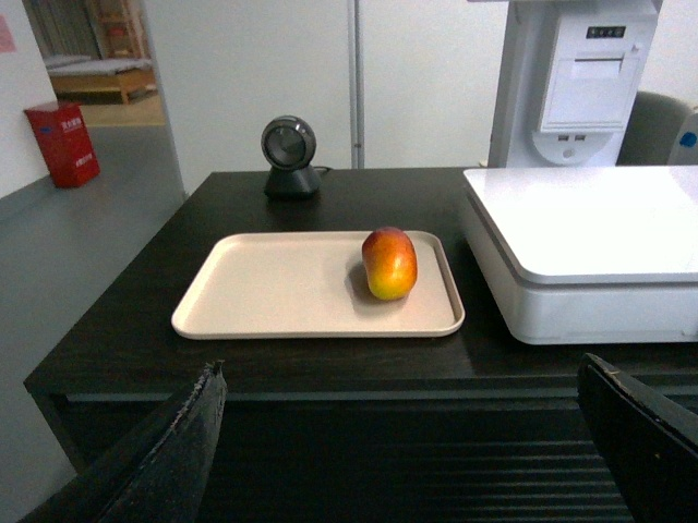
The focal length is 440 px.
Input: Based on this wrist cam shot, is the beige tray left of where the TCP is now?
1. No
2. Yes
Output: 2
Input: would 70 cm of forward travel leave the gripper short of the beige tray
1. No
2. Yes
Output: 1
